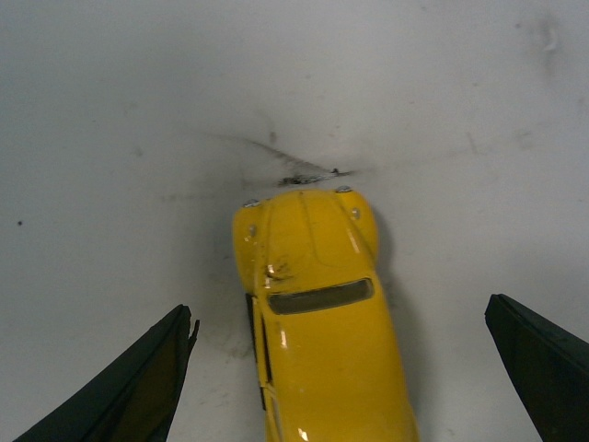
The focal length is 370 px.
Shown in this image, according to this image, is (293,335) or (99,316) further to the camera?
(99,316)

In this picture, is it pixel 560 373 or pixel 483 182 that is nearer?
pixel 560 373

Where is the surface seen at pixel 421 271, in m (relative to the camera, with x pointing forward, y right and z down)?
(0.147, 0.051, 0.018)

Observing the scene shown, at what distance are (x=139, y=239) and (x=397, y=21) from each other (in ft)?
0.499

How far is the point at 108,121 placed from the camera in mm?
141

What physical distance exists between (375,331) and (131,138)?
0.370ft

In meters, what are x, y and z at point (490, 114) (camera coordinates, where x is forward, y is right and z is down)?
(0.167, 0.090, -0.051)

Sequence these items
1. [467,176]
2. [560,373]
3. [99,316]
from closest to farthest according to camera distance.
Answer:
1. [560,373]
2. [99,316]
3. [467,176]

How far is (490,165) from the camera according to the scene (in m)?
0.161

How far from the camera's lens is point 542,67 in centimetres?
17.6

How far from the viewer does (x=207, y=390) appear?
5.01 inches

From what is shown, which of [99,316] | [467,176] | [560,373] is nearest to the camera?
[560,373]

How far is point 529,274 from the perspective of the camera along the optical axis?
5.95 inches

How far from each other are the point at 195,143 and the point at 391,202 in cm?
8.3

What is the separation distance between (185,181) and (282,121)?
48 mm

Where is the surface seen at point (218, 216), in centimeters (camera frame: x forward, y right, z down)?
(13.7, -2.9, -0.3)

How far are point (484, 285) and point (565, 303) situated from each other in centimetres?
3.6

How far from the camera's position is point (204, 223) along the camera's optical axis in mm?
136

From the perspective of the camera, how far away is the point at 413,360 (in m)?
0.138

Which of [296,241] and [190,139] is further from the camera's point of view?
[190,139]

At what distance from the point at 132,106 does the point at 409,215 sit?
0.120 meters

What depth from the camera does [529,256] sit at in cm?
15.3

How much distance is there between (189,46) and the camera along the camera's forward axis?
153 mm
